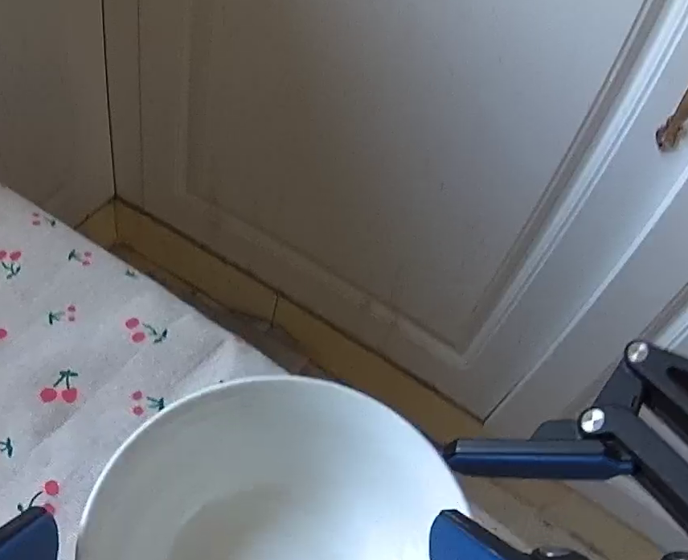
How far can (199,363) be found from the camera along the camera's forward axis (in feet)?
0.734

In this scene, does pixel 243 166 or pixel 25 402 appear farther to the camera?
pixel 243 166

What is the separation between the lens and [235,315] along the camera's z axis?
854 millimetres

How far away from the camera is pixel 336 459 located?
0.168 meters

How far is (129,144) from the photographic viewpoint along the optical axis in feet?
2.536

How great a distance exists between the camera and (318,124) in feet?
1.988

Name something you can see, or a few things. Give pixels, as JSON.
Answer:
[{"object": "plain white bowl", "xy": [269, 525]}]

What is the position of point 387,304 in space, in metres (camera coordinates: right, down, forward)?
(0.052, 0.029, 0.727)

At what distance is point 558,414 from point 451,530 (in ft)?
1.940

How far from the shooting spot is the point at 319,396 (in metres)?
0.167

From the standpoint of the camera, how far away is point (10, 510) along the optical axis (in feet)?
0.556

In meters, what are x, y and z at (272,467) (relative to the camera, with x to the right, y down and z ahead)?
(-0.020, 0.054, 0.166)

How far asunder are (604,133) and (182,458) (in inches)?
17.20

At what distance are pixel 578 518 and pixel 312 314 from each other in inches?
17.96

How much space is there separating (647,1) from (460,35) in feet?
0.532

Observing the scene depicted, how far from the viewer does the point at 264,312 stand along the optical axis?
839 millimetres

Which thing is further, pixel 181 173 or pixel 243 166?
pixel 181 173
